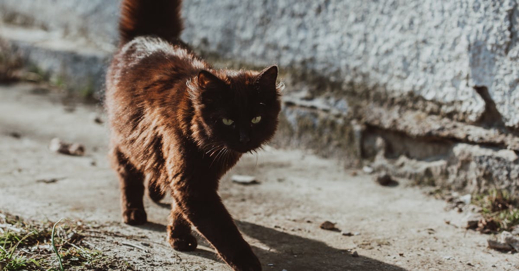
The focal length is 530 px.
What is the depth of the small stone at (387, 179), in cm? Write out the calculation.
Edges: (375, 181), (397, 181)
Real size ≈ 15.6 cm
Apparent size = 397 - 375 = 22 px
Depth = focal length · real size / apparent size = 530 · 15.6 / 22 = 375.8 cm
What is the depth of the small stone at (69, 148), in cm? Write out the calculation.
Edges: (49, 143), (84, 151)
Real size ≈ 28.9 cm
Apparent size = √((84 - 49)² + (151 - 143)²) = 36 px
Depth = focal length · real size / apparent size = 530 · 28.9 / 36 = 425.5 cm
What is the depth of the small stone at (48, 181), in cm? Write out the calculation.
Edges: (36, 181), (58, 179)
Real size ≈ 15.5 cm
Apparent size = √((58 - 36)² + (181 - 179)²) = 22 px
Depth = focal length · real size / apparent size = 530 · 15.5 / 22 = 373.4 cm
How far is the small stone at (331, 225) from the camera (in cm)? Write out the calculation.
Edges: (319, 226), (340, 230)
Real size ≈ 12.4 cm
Apparent size = √((340 - 319)² + (230 - 226)²) = 21 px
Depth = focal length · real size / apparent size = 530 · 12.4 / 21 = 313.0 cm
